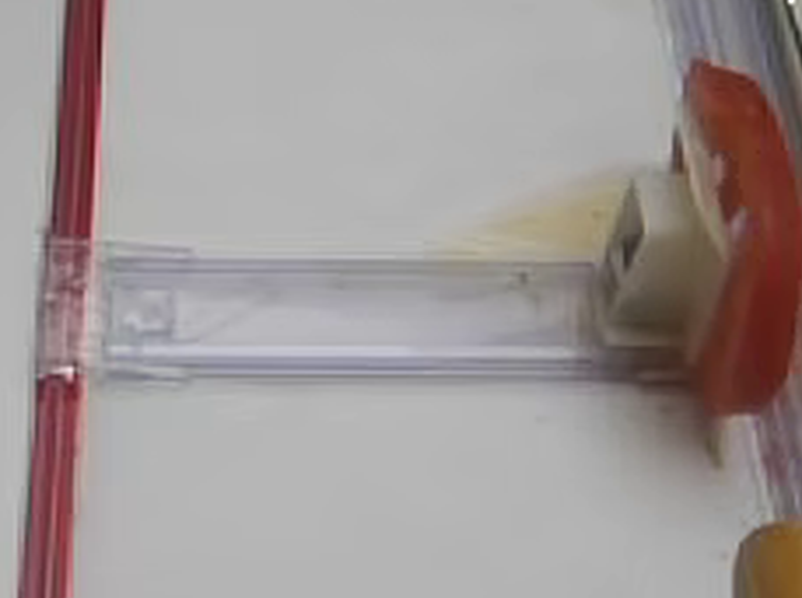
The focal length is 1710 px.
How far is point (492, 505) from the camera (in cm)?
38.5
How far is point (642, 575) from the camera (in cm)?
37.6
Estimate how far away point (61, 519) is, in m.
0.380
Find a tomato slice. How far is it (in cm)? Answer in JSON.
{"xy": [733, 138], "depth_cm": 37.3}
